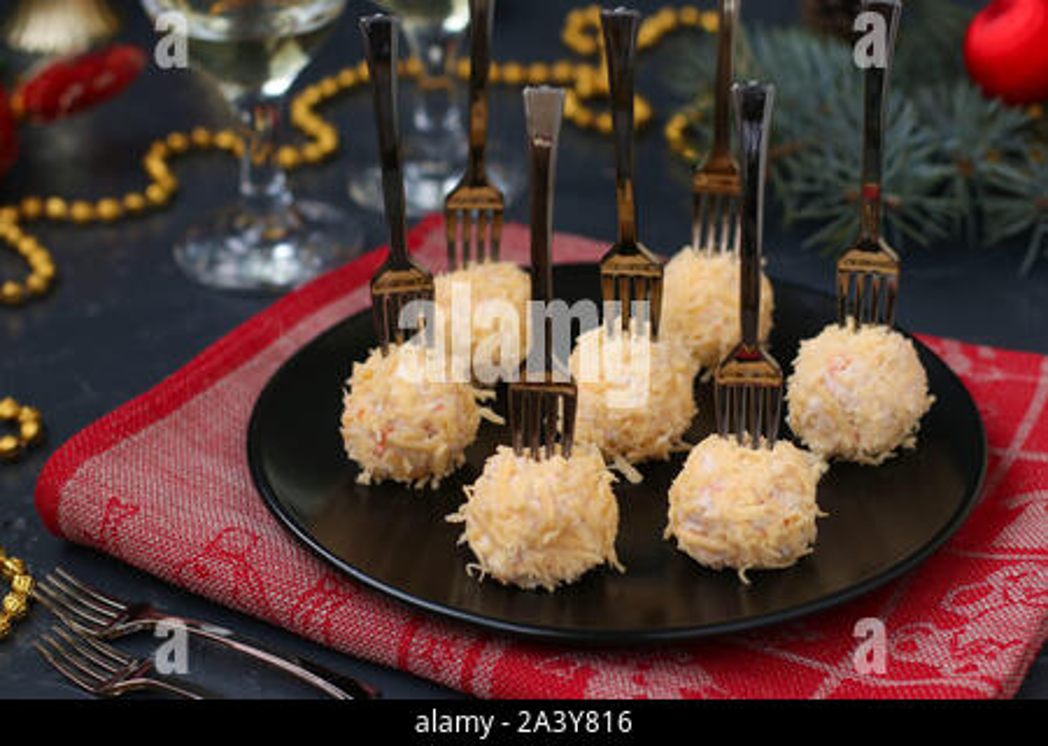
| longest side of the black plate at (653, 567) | 19 cm. |
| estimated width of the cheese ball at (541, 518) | 4 cm. |
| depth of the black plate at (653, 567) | 56 cm. |
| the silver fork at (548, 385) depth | 56 cm. |
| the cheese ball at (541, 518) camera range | 54 cm. |
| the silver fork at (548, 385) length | 10 cm. |
